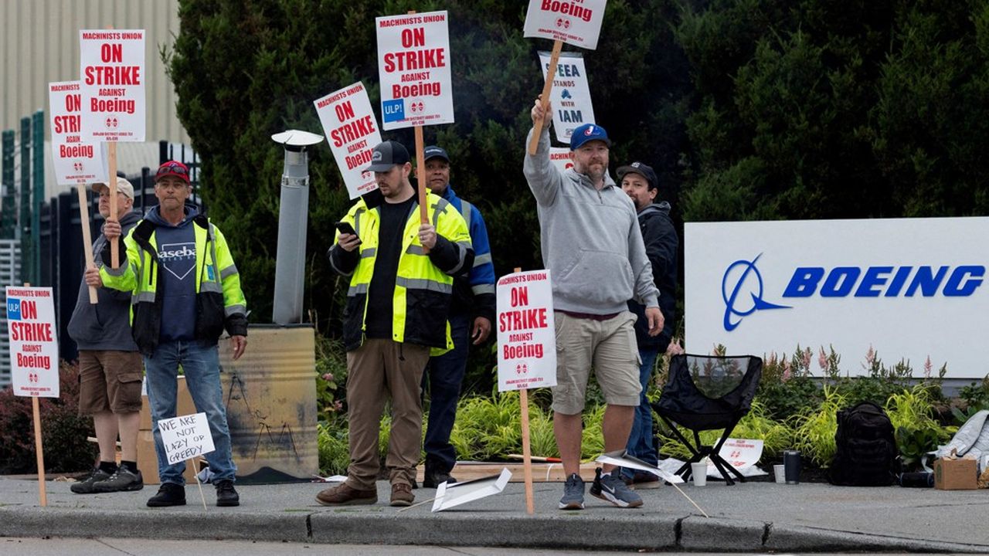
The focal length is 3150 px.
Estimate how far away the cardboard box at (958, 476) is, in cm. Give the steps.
Edges: (933, 474), (978, 474)
Physical size ~ 27.5 cm
Size in the image = 978 - 933 = 45 px
Depth = focal length * physical size / size in the image = 3150 * 27.5 / 45 = 1925.0 cm
